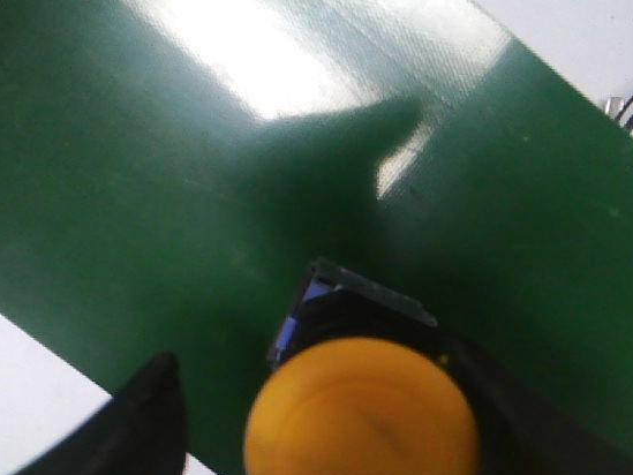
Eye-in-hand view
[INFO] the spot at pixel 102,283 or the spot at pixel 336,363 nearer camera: The spot at pixel 336,363.
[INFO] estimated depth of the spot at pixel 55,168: 0.16 metres.
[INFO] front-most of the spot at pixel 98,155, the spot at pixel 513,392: The spot at pixel 513,392.
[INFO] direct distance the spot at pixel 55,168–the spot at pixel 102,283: 0.03 metres.
